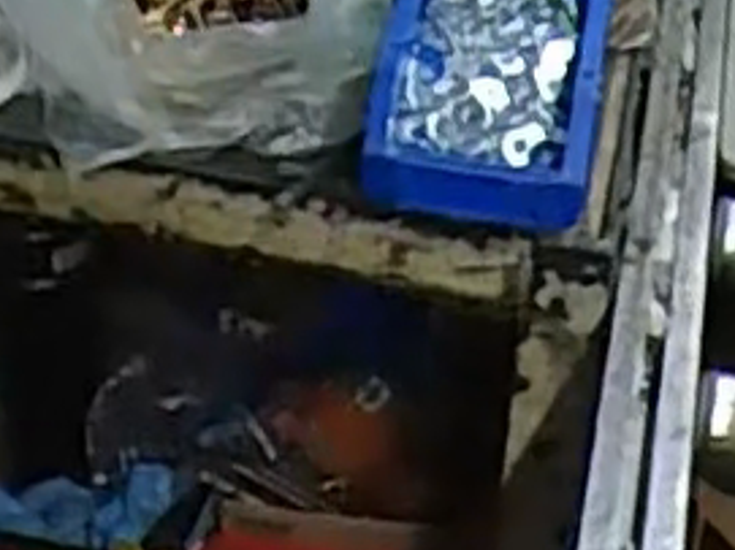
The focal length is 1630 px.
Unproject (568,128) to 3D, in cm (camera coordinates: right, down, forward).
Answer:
(8.8, -6.5, 71.2)

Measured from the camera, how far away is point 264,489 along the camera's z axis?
106.6 cm

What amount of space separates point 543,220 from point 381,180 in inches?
2.96

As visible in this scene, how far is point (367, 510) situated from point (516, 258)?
38.0 cm

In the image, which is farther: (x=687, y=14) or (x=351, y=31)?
(x=687, y=14)

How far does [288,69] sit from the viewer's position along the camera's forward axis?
740 millimetres

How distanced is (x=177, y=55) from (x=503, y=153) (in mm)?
151

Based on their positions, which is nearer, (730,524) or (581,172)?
(581,172)

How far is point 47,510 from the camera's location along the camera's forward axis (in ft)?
3.52

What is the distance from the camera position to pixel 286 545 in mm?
1060

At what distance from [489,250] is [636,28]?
0.665 ft

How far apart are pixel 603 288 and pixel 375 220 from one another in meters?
0.11

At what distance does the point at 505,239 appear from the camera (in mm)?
732

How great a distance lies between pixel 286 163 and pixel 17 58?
145 mm

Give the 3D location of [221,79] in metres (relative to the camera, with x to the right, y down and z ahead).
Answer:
(-0.066, -0.089, 0.747)

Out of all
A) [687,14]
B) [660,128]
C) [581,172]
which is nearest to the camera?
[581,172]

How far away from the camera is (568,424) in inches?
30.31

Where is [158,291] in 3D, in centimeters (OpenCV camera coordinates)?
(-14.0, 1.1, 111.3)

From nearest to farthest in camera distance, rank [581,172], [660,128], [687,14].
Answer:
[581,172]
[660,128]
[687,14]

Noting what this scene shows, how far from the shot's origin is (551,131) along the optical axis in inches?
28.32

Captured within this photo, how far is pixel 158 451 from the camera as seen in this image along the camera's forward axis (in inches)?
42.51

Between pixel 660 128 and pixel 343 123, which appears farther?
pixel 660 128

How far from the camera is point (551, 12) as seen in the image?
0.78 meters
